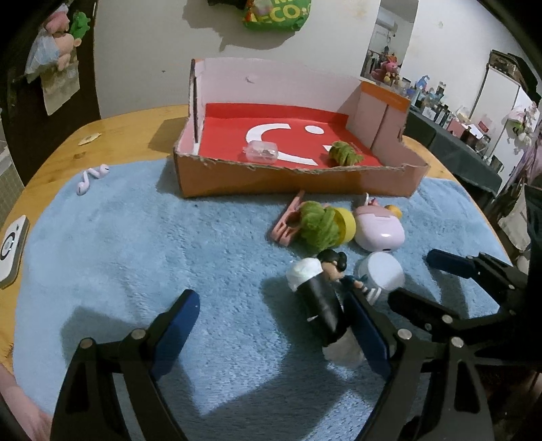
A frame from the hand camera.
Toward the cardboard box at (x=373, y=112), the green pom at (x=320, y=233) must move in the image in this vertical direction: up.
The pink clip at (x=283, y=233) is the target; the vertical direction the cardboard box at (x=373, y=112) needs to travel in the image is down.
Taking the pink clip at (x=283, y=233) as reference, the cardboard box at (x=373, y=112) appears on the right side in the photo.
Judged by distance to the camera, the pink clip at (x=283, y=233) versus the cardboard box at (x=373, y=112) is closer.
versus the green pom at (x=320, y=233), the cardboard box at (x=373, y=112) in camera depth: farther
